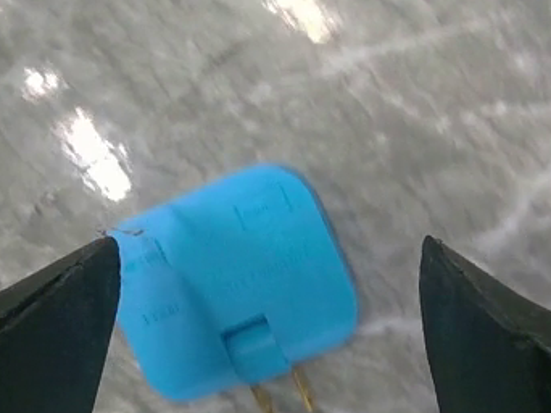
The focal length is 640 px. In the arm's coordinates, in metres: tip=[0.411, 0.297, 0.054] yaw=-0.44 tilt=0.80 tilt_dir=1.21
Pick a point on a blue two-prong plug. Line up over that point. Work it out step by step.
Blue two-prong plug: pixel (237, 291)
Where the gripper would land: (275, 238)
Error right in the image ≈ -0.011 m
Error up in the image ≈ -0.015 m
Image right, in the arm's axes = (cos(yaw), sin(yaw)) = (cos(-0.44), sin(-0.44)) = (0.905, -0.426)
Image up, in the arm's axes = (-sin(yaw), cos(yaw)) = (0.426, 0.905)
Move = error right × image right + error up × image up = -0.011 × (0.905, -0.426) + (-0.015) × (0.426, 0.905) = (-0.016, -0.009) m
New position = tip + move = (0.411, 0.297) + (-0.016, -0.009) = (0.395, 0.288) m
Length of the move = √((-0.016)² + (-0.009)²) = 0.018 m
Lined up to begin with (within 0.02 m)? 0.018 < 0.02, so yes
